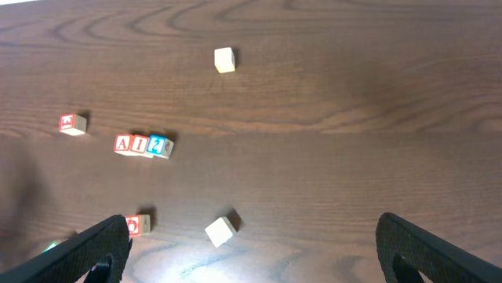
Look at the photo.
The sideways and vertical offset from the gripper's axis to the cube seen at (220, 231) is 0.041 m left and 0.201 m down.
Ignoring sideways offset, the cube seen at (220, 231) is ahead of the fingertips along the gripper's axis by 0.207 m.
